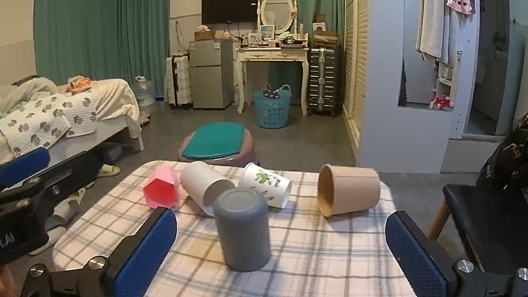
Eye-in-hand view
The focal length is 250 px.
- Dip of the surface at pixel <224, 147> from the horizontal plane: 2°
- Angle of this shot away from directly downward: 65°
